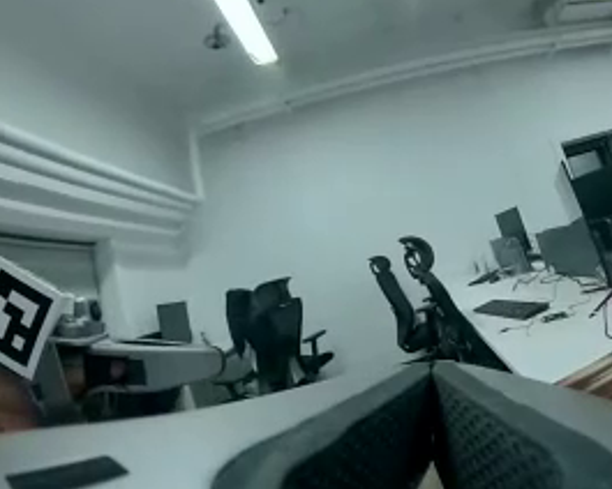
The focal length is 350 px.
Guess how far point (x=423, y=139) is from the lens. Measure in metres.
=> About 3.197 m.
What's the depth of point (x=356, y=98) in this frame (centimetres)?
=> About 338.7 cm.
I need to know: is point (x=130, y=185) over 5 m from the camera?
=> No.
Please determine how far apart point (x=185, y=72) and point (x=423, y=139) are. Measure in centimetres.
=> About 246.3 cm.
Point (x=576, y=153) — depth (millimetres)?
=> About 3017 mm.
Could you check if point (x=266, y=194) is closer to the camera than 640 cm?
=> Yes.
